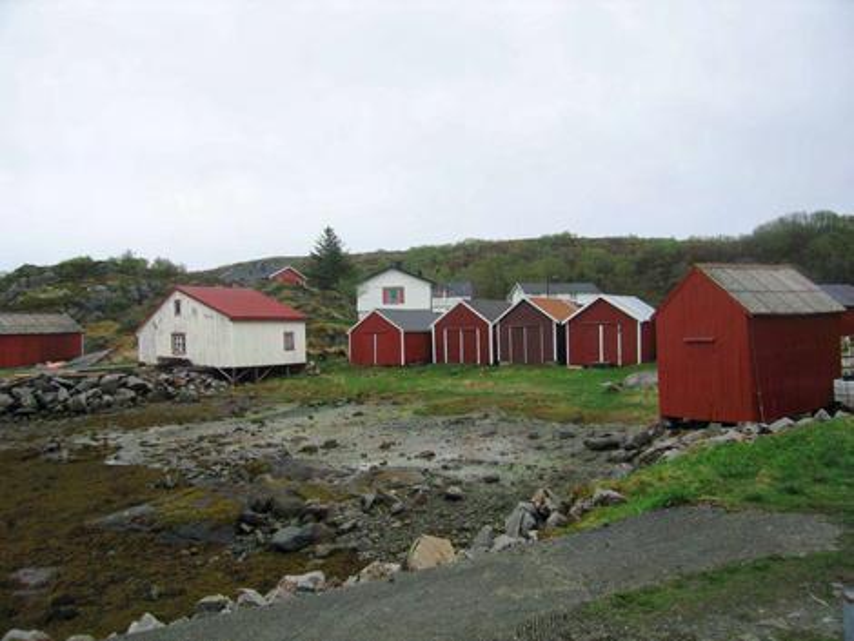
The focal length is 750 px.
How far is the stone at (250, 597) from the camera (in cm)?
864.5
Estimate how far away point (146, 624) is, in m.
8.164
